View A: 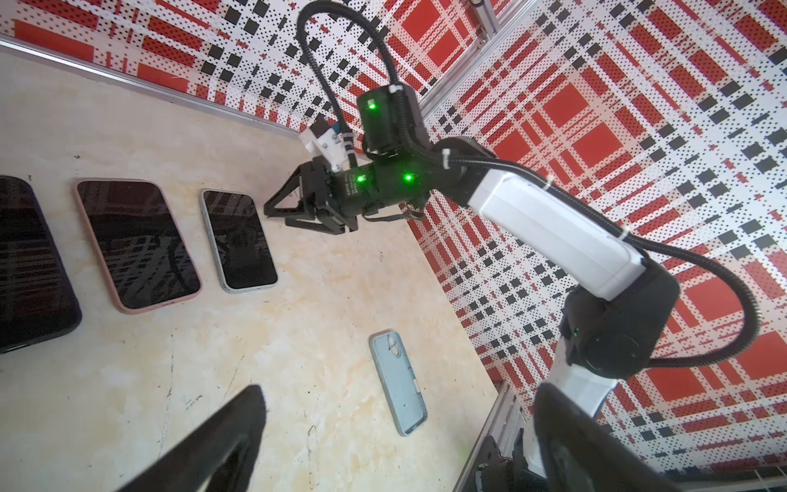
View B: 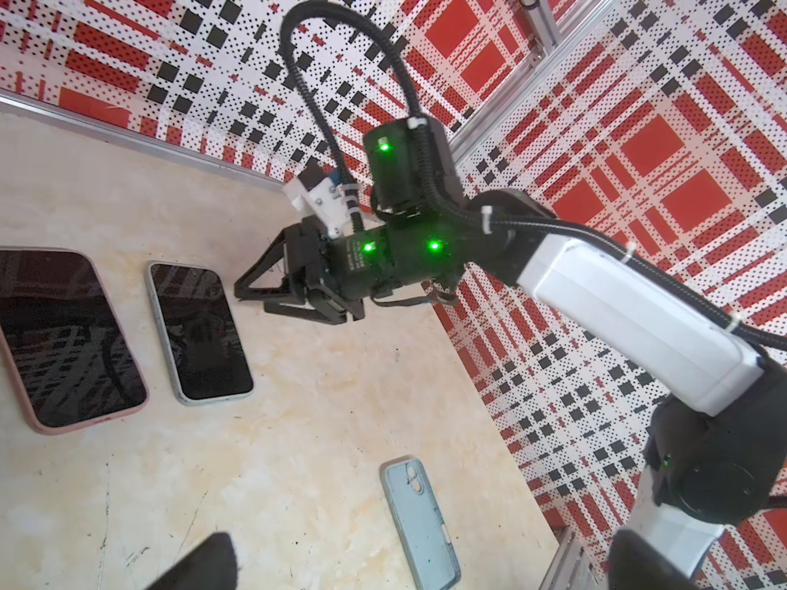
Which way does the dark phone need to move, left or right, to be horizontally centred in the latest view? right
